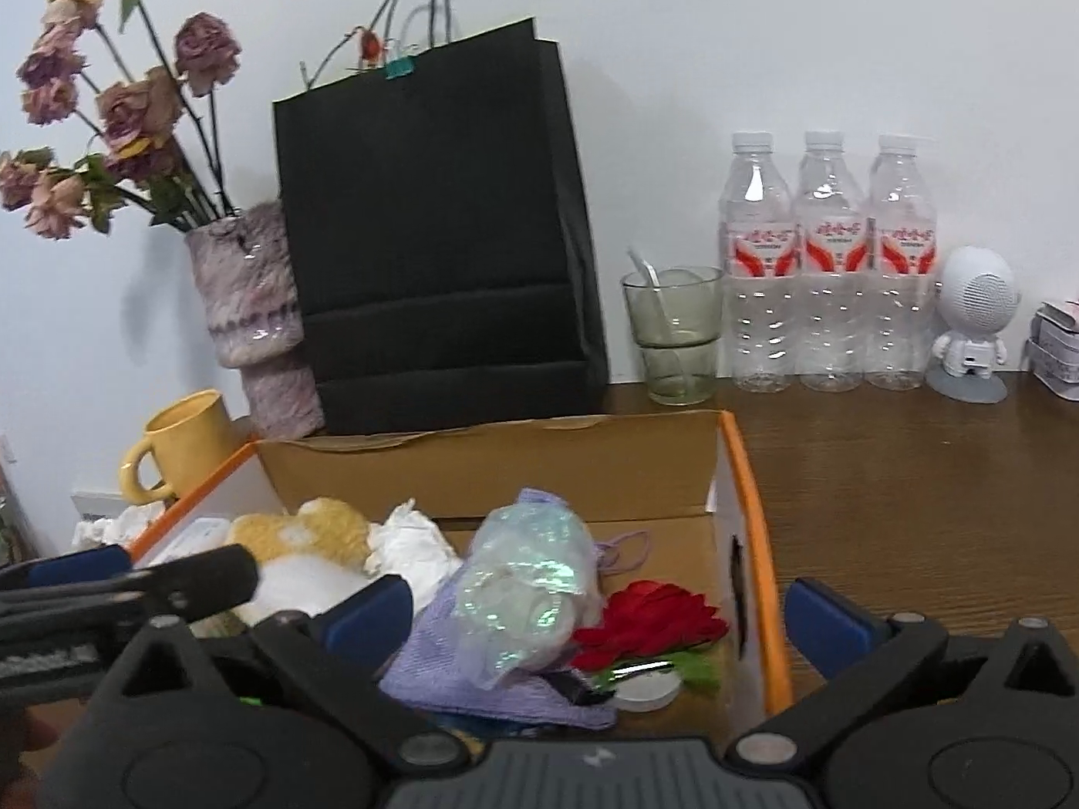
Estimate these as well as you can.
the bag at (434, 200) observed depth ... 39.3 centimeters
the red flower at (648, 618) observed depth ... 21.3 centimeters
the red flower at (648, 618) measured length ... 5.4 centimeters
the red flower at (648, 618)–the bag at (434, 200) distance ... 34.1 centimeters
